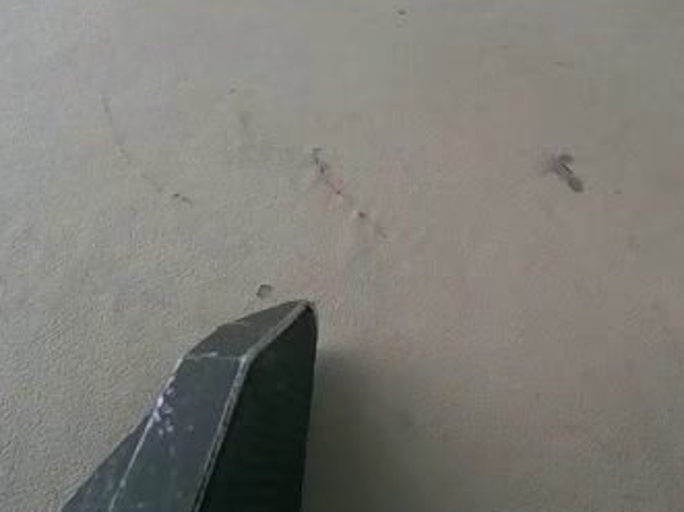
Distance of the surface at (325, 19) from camera < 66 mm? Reply YES or NO. Answer: NO
nearer the camera? the surface at (614, 370) or the surface at (81, 498)
Tell me briefly. Answer: It's the surface at (81, 498).
The surface at (251, 418) and the surface at (240, 240): how much farther off is the second one? Tell me briefly. Answer: It's 45 mm farther away.
Tell me the distance from the viewpoint to the surface at (594, 209). Tell me briefly. Answer: 128 mm.
What's the distance to the surface at (178, 279) from the camera position? Tell me briefly. Answer: Roughly 116 mm from the viewpoint.
What's the distance between the surface at (614, 370) and the surface at (81, 498)? Tell me briefly. Answer: They're about 71 mm apart.
Could you work out the distance between the surface at (594, 209) and the surface at (251, 418)? Tell me briefly. Answer: It comes to 74 mm.
What's the length of the vector from the surface at (240, 240) to the surface at (325, 19)? Tell me briefly. Answer: 56 mm or so.
